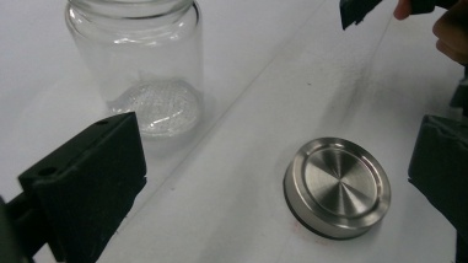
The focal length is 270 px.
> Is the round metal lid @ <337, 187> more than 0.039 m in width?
yes
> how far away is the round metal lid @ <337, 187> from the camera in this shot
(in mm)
179 mm
